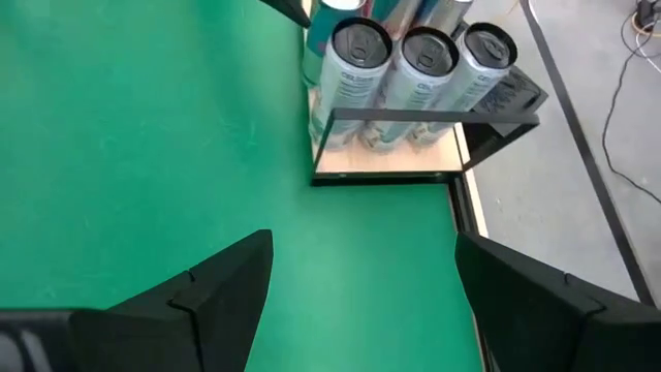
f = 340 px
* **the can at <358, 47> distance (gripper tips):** 22.4cm
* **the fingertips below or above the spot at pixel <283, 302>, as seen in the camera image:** above
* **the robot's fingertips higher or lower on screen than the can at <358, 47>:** lower
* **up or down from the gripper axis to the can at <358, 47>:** up
